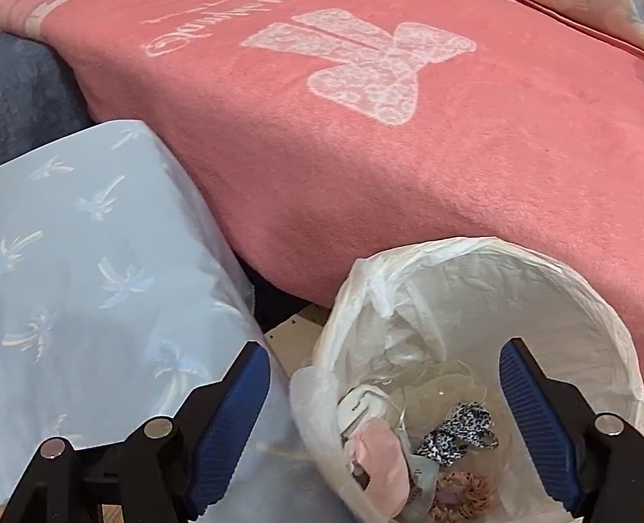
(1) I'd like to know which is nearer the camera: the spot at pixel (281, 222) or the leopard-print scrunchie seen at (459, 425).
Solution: The leopard-print scrunchie seen at (459, 425)
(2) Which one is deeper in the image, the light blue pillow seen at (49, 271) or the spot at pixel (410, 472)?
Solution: The spot at pixel (410, 472)
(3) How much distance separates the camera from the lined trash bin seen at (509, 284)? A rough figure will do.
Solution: 32 cm
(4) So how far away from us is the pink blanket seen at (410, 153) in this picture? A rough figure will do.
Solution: 32 cm
